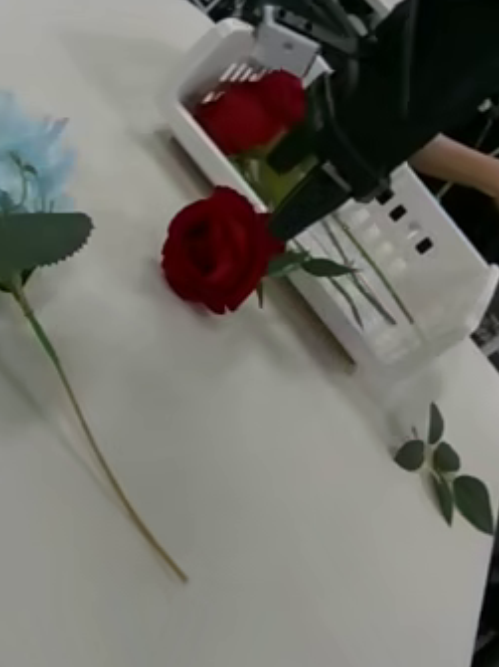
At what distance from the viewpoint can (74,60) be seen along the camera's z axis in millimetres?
730

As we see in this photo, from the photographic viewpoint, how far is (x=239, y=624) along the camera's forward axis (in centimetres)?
44.7

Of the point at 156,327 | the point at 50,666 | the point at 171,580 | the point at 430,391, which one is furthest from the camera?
the point at 430,391

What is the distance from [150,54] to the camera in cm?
87.3

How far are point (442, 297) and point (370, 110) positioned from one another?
0.446 metres

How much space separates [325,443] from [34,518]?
0.996ft

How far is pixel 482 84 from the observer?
503mm

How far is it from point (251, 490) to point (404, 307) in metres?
0.456

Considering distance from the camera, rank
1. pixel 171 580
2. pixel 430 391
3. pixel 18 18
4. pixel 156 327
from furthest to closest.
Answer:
1. pixel 430 391
2. pixel 18 18
3. pixel 156 327
4. pixel 171 580

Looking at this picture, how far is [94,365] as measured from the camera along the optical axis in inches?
19.41

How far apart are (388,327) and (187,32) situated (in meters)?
0.473

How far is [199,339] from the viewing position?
0.599 meters

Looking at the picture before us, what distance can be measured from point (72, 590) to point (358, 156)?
32.7cm

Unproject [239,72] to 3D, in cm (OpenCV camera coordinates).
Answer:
(-1.0, -26.8, 81.0)

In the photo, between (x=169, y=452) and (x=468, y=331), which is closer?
(x=169, y=452)

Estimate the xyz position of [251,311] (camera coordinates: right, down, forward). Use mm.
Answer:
(2, -19, 688)

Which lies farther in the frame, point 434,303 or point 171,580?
point 434,303

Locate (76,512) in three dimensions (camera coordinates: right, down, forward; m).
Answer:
(-0.092, 0.096, 0.412)

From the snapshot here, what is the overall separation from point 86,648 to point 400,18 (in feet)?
1.341

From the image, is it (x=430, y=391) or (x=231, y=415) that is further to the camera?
(x=430, y=391)

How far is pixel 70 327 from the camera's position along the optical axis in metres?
0.499

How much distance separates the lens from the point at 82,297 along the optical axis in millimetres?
526

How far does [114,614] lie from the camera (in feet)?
1.275
